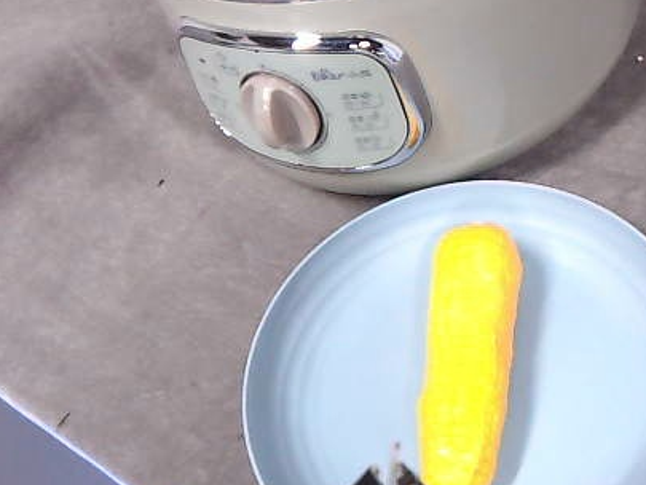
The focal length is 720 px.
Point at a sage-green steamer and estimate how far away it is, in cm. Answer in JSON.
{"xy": [522, 63], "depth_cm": 31.5}
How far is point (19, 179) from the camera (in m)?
0.477
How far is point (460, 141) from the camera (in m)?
0.338
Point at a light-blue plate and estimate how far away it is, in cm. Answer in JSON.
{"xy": [618, 366], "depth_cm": 31.4}
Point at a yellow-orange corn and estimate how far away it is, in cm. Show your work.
Pixel: (472, 359)
Edge pixels: (425, 363), (512, 371)
Apparent size = √((512 - 425)² + (371 - 363)²) = 87 px
Actual size ≈ 3.8 cm
Distance from the camera = focal length × actual size / apparent size = 720 × 3.8 / 87 = 31.4 cm
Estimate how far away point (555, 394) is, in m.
0.315
